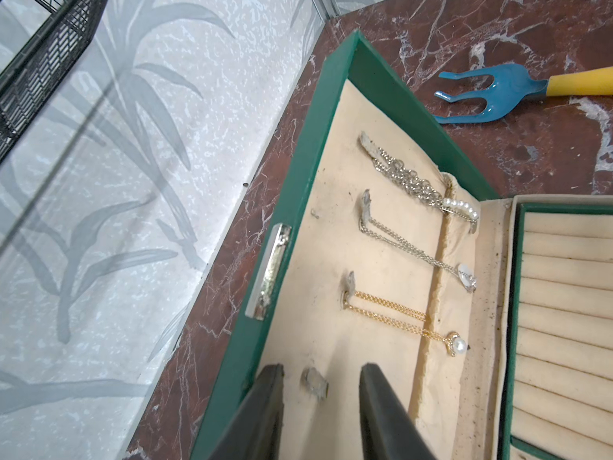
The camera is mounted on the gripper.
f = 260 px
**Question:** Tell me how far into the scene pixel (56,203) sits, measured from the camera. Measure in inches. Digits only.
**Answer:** 13.6

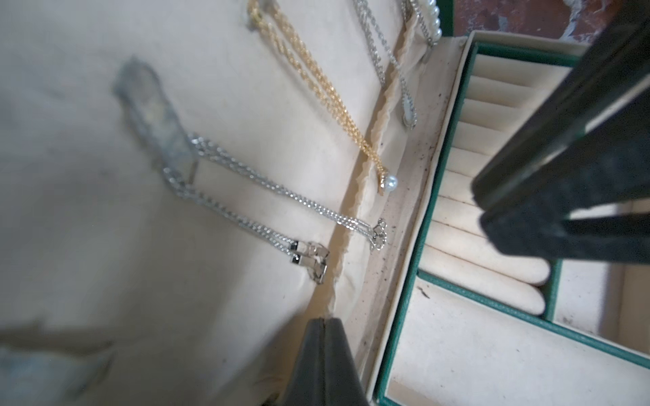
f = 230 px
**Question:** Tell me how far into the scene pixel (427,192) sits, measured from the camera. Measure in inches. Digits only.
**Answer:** 5.4

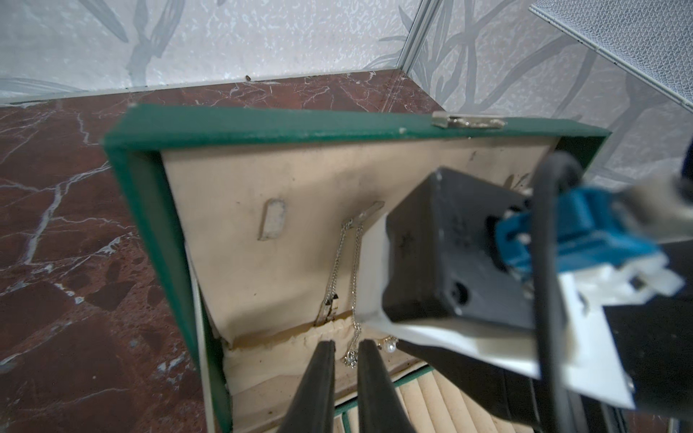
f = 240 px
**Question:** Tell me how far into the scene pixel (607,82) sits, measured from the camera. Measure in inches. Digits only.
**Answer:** 16.6

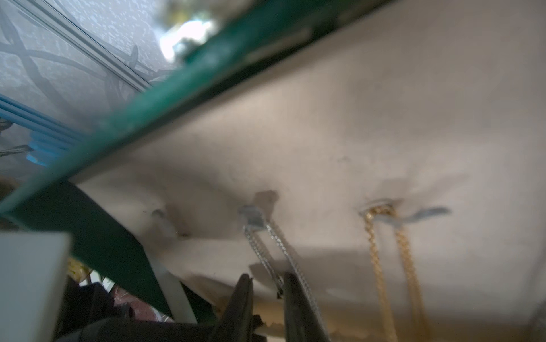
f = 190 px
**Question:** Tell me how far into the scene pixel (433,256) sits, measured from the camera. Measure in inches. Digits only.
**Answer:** 2.5

